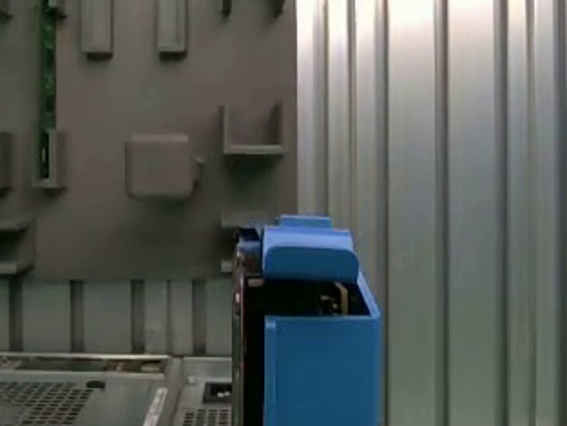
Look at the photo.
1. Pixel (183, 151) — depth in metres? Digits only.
0.319
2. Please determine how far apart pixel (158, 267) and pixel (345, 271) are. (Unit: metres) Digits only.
0.344
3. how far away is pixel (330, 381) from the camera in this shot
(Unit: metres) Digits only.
0.119
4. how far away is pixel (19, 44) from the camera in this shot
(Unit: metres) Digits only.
0.439
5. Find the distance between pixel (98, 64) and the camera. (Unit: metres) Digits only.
0.443
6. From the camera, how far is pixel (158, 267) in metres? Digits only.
0.457
